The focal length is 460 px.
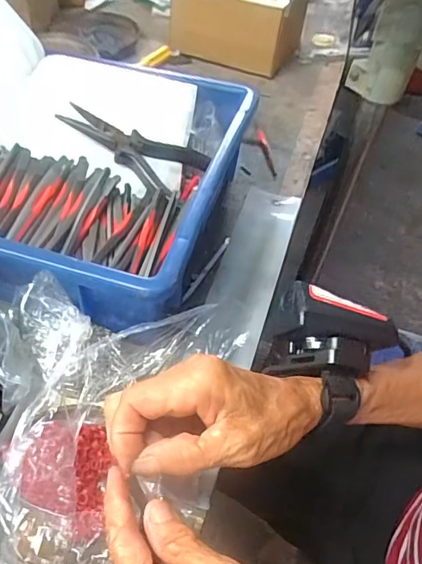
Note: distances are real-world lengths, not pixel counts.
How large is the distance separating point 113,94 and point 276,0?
0.334 meters

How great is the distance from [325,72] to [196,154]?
11.59 inches

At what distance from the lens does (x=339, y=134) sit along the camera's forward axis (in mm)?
711

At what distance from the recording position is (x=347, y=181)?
0.732m

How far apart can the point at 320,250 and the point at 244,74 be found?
265 millimetres

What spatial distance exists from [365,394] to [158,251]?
0.614 ft

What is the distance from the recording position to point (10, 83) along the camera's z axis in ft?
1.548

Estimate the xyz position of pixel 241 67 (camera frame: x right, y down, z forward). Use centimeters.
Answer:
(3.4, -26.3, 72.4)

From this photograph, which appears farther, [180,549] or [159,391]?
[159,391]

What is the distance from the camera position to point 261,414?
0.766 feet

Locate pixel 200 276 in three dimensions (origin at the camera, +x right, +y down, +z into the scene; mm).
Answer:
(-12, 2, 426)

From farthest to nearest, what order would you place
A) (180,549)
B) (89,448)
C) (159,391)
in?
1. (89,448)
2. (159,391)
3. (180,549)

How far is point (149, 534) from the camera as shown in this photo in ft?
0.663

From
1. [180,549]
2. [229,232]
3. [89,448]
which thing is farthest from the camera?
[229,232]

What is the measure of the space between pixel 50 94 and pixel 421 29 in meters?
0.385

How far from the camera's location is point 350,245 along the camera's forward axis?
4.849 feet

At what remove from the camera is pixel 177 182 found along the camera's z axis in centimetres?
48.8

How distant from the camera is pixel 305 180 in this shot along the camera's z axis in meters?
0.543

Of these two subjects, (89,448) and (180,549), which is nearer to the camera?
(180,549)

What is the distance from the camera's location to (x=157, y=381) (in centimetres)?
22.7

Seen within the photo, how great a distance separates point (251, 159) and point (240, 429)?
1.280ft

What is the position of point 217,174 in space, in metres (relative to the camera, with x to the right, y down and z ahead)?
(0.002, -0.076, 0.408)
